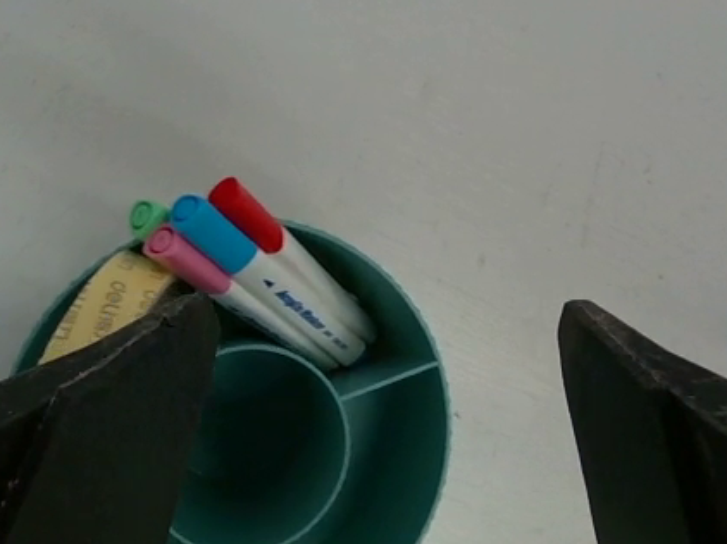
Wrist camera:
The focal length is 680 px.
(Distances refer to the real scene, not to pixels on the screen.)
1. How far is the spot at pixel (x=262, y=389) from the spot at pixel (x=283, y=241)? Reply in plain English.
My estimate is 9.4cm.
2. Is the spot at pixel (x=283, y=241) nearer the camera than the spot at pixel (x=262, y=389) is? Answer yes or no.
Yes
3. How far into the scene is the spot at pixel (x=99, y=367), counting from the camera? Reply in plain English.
It's roughly 10.4cm from the lens.
